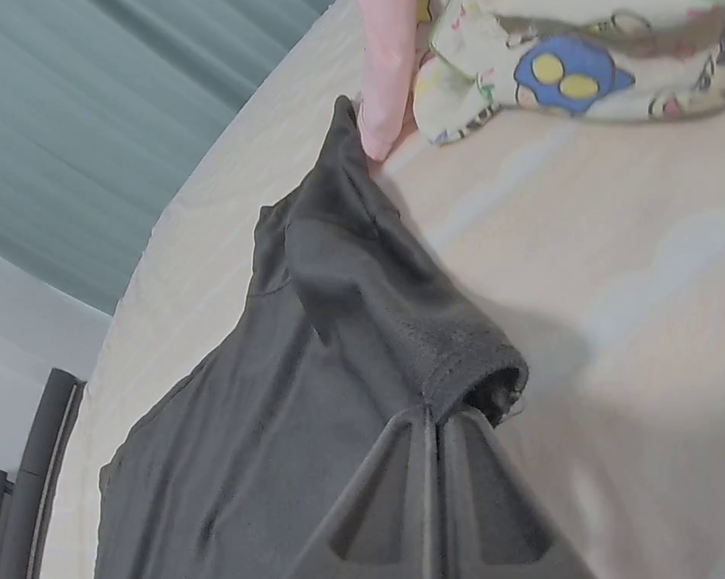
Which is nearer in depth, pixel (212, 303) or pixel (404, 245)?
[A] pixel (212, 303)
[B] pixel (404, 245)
[B]
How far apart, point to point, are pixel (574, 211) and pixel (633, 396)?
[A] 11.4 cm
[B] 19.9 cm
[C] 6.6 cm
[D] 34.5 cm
[C]
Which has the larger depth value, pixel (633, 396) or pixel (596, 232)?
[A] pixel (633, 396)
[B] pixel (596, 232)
[B]
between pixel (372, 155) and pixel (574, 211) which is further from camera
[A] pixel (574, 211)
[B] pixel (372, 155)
[B]
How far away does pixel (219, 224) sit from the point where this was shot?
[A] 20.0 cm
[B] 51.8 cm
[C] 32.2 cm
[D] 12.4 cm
[B]
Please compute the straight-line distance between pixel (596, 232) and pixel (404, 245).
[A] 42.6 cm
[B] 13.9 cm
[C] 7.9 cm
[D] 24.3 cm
[C]
